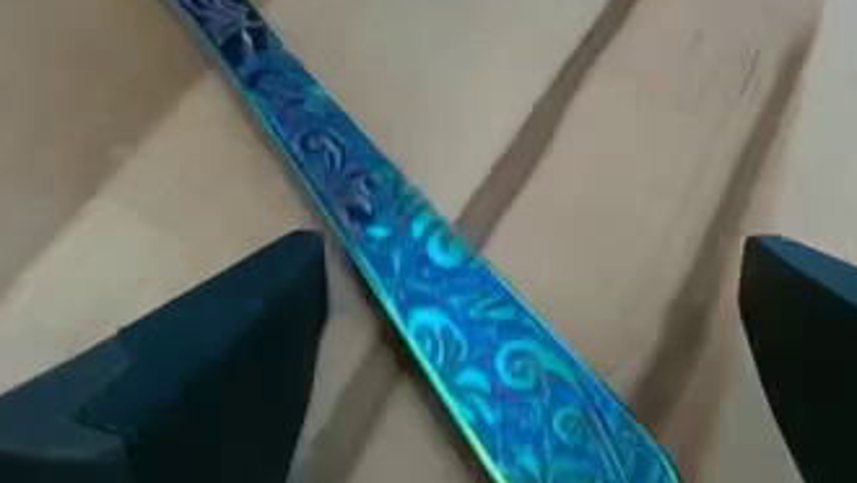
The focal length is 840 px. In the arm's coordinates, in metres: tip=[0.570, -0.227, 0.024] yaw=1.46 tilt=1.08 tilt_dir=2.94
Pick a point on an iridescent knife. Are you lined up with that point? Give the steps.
Iridescent knife: at (580, 471)
Spot straight below the gripper: (498, 311)
Offset right in the image ≈ 0.009 m
Offset up in the image ≈ -0.021 m
Image right, in the arm's axes = (cos(yaw), sin(yaw)) = (cos(1.46), sin(1.46)) = (0.111, 0.994)
Image up, in the arm's axes = (-sin(yaw), cos(yaw)) = (-0.994, 0.111)
Move = offset right × image right + offset up × image up = 0.009 × (0.111, 0.994) + (-0.021) × (-0.994, 0.111) = (0.022, 0.007) m
Target = tip + move = (0.570, -0.227) + (0.022, 0.007) = (0.592, -0.220) m
Distance to move = √(0.022² + 0.007²) = 0.023 m
Lined up (within 0.02 m)? 0.023 ≥ 0.02, so no
